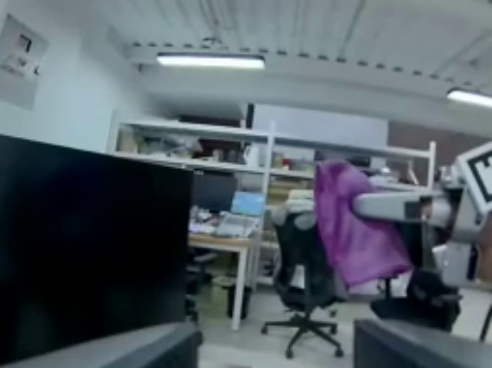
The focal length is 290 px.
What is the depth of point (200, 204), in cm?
264.0
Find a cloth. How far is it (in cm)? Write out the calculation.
Pixel: (359, 223)
Edges: (336, 159), (376, 282)
Apparent size = √((376 - 336)² + (282 - 159)²) = 129 px
Real size ≈ 14.4 cm
Depth = focal length · real size / apparent size = 290 · 14.4 / 129 = 32.4 cm
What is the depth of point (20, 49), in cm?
158.2
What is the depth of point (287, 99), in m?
3.56
